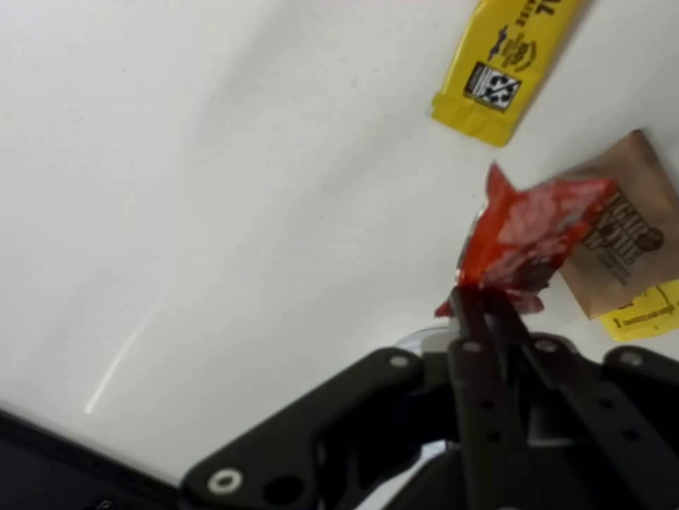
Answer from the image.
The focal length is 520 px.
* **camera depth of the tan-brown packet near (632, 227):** 17.6 centimetres
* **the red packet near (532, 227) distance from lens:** 14.4 centimetres
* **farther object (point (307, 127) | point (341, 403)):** Point (307, 127)
